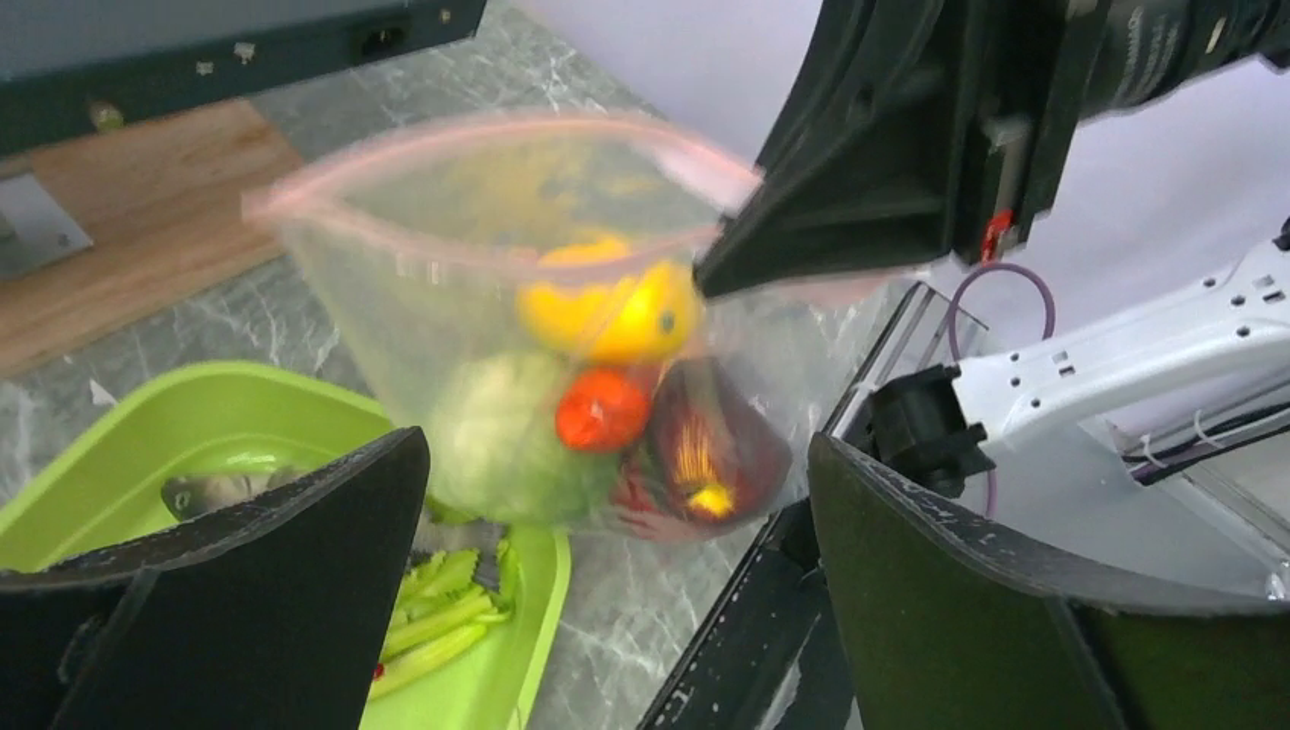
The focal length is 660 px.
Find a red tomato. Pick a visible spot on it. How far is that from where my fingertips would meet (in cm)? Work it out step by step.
Where the fingertips would meet: pixel (616, 446), depth ≈ 14.9 cm
Red tomato: pixel (603, 411), depth ≈ 26.1 cm
Ahead = object depth − fingertip depth = 26.1 − 14.9 = 11.2 cm
Right of the fingertips ≈ -1.0 cm
Down from the fingertips ≈ -0.1 cm
Distance = √(ahead² + right² + down²) = √(11.2² + (-1.0)² + (-0.1)²) = 11.2 cm
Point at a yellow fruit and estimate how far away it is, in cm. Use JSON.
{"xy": [619, 323], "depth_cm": 23.2}
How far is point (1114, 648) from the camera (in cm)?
5.3
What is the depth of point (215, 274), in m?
0.495
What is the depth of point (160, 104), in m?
0.279
